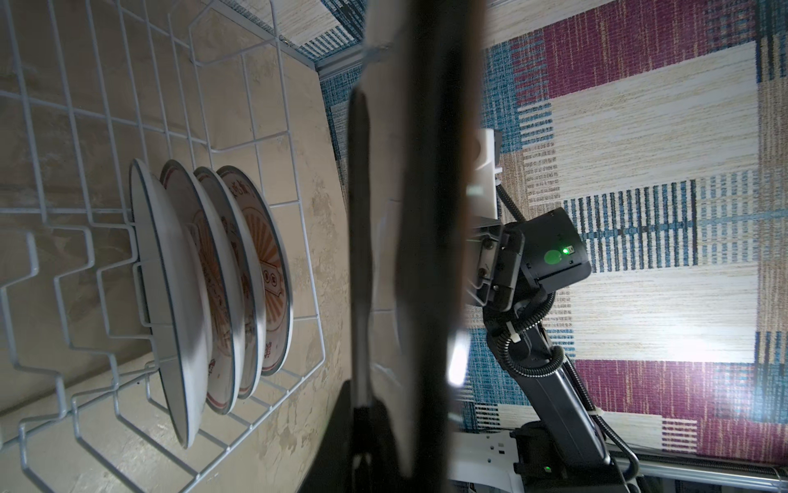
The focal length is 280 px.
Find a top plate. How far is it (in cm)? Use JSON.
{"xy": [179, 324], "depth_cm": 14.3}
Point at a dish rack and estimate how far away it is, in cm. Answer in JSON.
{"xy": [72, 404], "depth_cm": 22.6}
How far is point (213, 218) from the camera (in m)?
0.18
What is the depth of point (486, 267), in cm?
22.3
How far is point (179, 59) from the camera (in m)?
0.35
